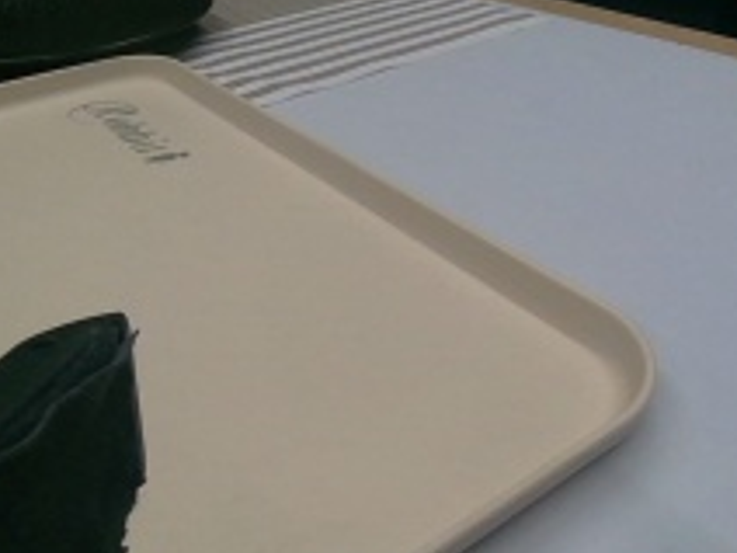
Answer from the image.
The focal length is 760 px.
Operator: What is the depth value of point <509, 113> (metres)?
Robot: 0.386
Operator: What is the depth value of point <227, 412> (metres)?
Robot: 0.212
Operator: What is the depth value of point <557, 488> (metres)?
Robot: 0.184
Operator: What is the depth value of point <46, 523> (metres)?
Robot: 0.068
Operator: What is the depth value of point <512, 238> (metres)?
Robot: 0.285
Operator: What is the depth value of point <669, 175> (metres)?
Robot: 0.319
